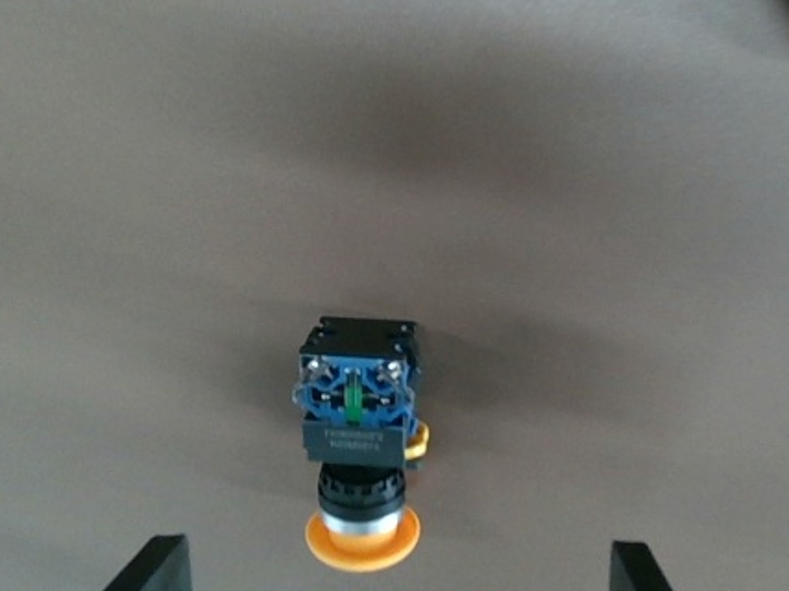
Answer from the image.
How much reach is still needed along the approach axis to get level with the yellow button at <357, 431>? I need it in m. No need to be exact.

The yellow button at <357, 431>: 0.06 meters.

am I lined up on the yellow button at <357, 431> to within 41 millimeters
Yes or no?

yes

